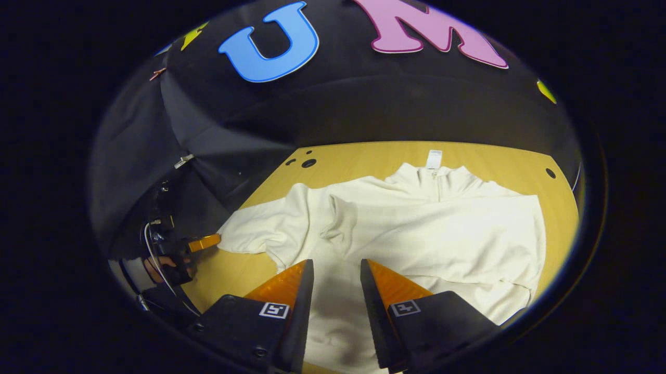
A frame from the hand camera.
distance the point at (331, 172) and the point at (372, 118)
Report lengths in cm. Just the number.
22.7

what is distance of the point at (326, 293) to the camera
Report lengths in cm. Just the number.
20.8

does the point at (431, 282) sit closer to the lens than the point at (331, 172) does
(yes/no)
Yes

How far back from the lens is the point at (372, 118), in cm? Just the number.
45.6

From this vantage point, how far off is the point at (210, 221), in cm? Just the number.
66.4

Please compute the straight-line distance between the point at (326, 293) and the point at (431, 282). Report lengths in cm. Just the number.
15.2

